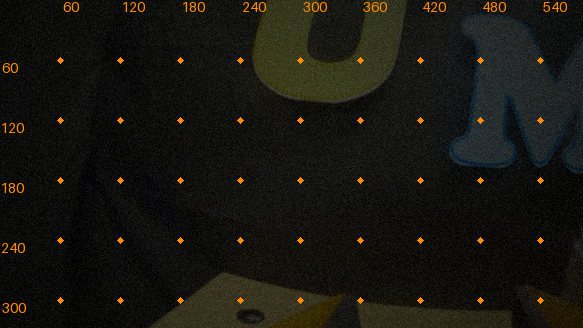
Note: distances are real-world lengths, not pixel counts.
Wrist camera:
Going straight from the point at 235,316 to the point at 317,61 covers 604 mm.
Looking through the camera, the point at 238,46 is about 724 mm away.
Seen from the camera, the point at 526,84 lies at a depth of 518 mm.
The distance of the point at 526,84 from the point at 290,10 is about 523 mm.
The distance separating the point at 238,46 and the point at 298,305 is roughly 643 mm.
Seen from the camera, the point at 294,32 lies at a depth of 672 mm.
